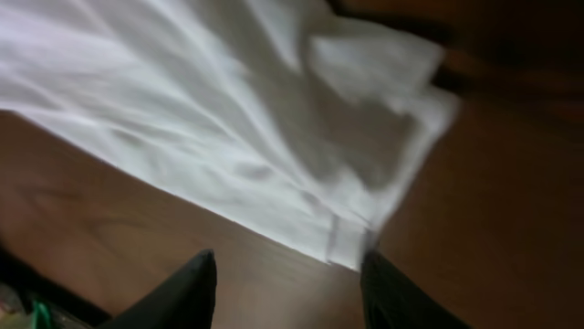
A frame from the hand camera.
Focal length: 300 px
The gripper tips — how far from the white cloth @ column 260, row 103?
9.6cm

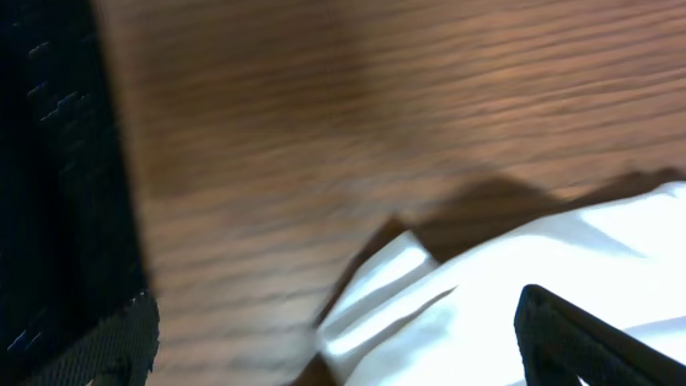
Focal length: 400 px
The gripper tips — how far from the white cloth @ column 417, row 328?
8.6cm

